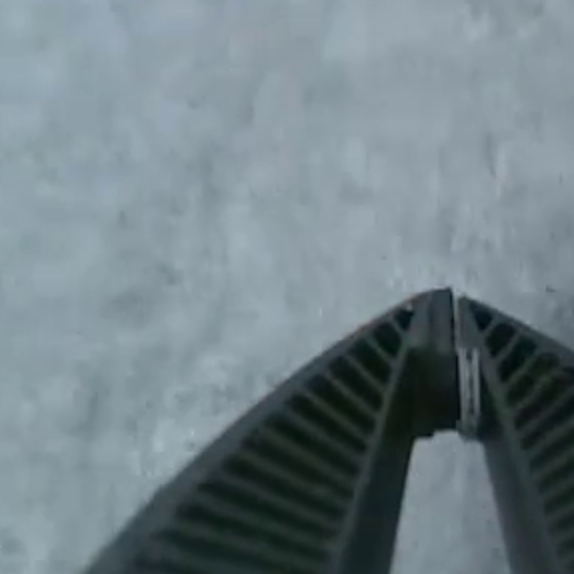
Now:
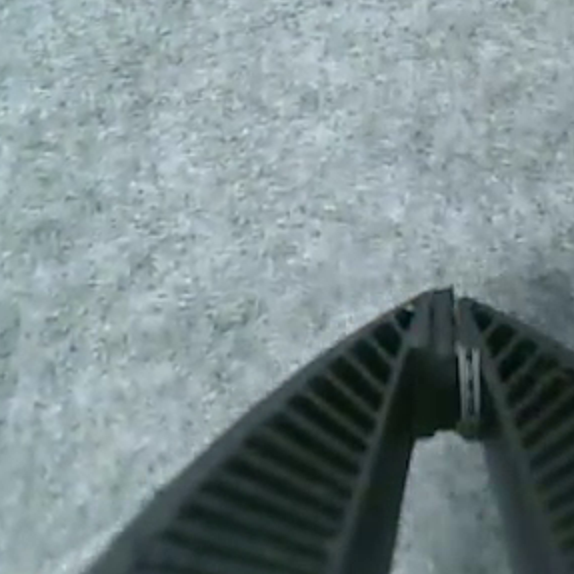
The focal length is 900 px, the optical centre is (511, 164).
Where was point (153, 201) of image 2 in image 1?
[221, 278]
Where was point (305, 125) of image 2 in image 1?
[351, 216]
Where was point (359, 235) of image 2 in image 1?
hidden
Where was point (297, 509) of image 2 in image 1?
on the gripper
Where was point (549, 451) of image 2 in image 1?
on the gripper
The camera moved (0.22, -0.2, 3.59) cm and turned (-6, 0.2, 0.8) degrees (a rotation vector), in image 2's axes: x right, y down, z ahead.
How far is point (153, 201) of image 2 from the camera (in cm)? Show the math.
Same point in image 1: (221, 278)
Lens distortion: small
Corrected for the turn = (221, 278) rotated by (6, -0.2, -0.8) degrees = (221, 187)
Shift in x = 221 − 153 = 68 px
Pixels from centre = 221 − 511 = -290 px
Depth = (focal length × move right − pixels from centre × move ahead) / shift = (900 × 0.22 − (-290) × 3.59) / 68 = (198 − (-1041.1)) / 68 = 1239.1 / 68 = 18.2 cm
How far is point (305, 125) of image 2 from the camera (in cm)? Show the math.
Same point in image 1: (351, 216)
Lens distortion: small
Corrected for the turn = (351, 216) rotated by (6, -0.2, -0.8) degrees = (348, 124)
Shift in x = 348 − 305 = 43 px
Pixels from centre = 348 − 511 = -163 px
Depth = (focal length × move right − pixels from centre × move ahead) / shift = (900 × 0.22 − (-163) × 3.59) / 43 = (198 − (-585.17)) / 43 = 783.17 / 43 = 18.2 cm
